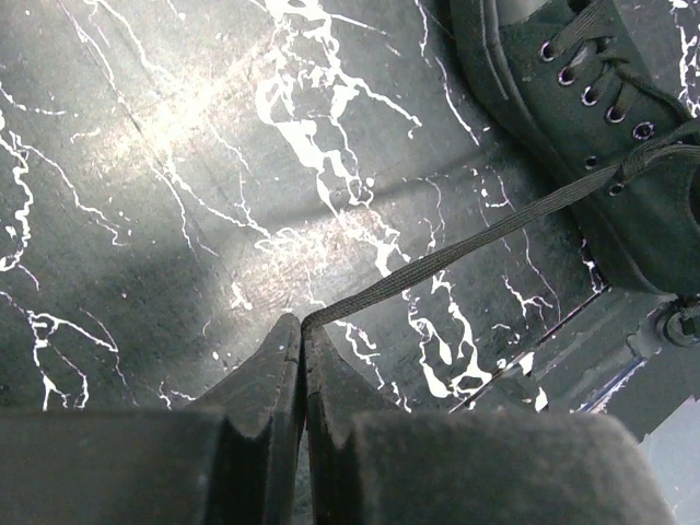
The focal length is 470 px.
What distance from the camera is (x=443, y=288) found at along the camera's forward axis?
279mm

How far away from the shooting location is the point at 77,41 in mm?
194

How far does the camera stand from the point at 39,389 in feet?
0.661

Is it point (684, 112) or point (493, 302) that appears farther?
point (493, 302)

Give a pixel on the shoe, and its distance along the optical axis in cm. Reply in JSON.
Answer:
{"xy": [619, 142], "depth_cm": 26.1}

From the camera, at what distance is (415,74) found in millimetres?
259

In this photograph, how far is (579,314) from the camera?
32.3 cm

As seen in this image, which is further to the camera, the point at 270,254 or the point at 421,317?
the point at 421,317

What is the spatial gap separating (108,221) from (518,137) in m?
0.227

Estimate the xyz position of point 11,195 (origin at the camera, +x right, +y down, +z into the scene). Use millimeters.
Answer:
(-146, -29, 190)

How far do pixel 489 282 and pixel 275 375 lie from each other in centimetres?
22.2

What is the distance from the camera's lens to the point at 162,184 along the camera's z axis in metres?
0.214

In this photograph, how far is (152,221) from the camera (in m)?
0.214

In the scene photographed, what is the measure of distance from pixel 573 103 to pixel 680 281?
12.1cm

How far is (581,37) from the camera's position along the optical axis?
243 millimetres

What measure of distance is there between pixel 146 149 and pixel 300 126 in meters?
0.075

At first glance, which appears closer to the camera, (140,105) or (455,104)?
(140,105)

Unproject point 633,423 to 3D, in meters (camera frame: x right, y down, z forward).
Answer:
(0.202, 0.116, 0.353)
